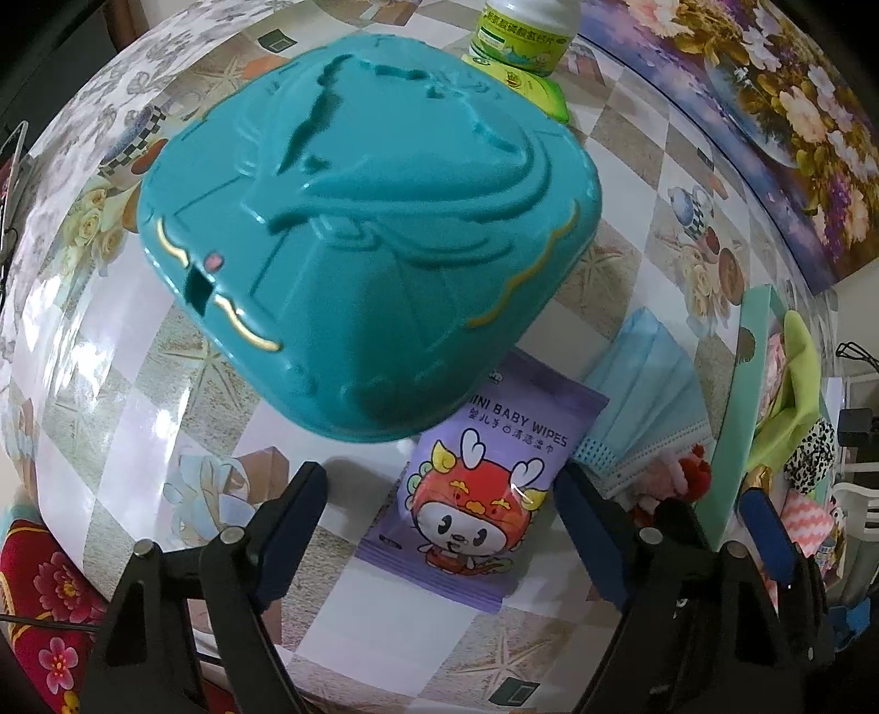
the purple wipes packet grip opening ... 4.8 cm
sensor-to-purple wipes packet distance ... 11.0 cm
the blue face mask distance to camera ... 12.5 cm
